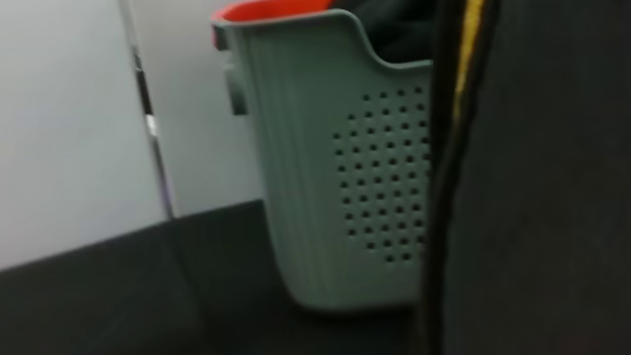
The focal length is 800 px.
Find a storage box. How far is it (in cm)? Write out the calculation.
Location: (346, 160)
Opposite edges: (319, 12), (345, 310)
Apparent span = sqrt((345 - 319)**2 + (310 - 12)**2) = 299 px
Physical span ~ 18.6 cm
Depth = focal length * physical span / apparent span = 800 * 18.6 / 299 = 49.8 cm
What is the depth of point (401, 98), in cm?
46.6
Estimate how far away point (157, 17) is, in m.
0.737
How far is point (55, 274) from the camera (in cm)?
65.9
